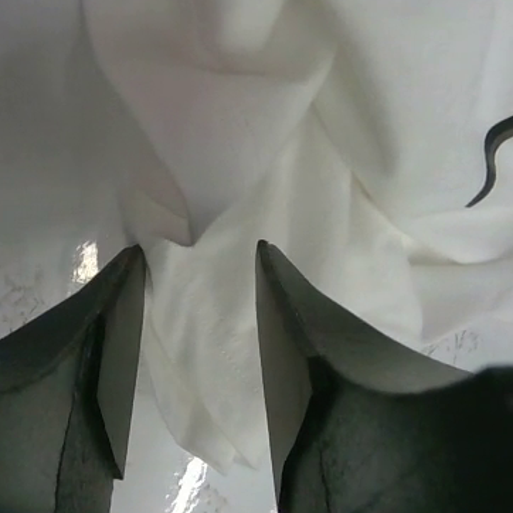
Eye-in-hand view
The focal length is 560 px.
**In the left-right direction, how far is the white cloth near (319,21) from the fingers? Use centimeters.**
Right 2.8 centimeters

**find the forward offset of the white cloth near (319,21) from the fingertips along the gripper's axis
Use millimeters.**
Approx. 30 millimeters

